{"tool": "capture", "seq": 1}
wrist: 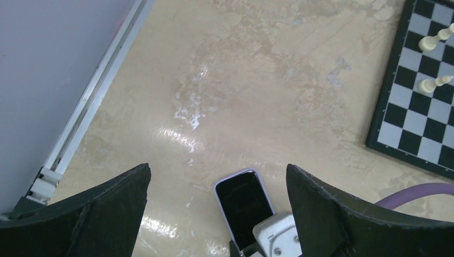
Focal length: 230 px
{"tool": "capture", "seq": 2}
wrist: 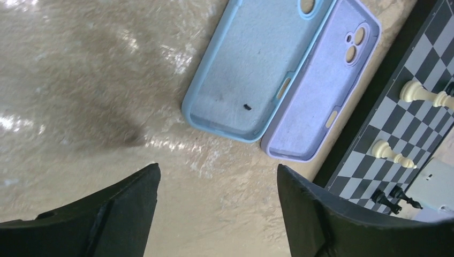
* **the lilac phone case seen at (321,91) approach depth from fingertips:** 9.5 centimeters
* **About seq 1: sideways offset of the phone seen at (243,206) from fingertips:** right 2.9 centimeters
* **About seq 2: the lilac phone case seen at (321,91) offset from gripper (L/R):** right 9.6 centimeters
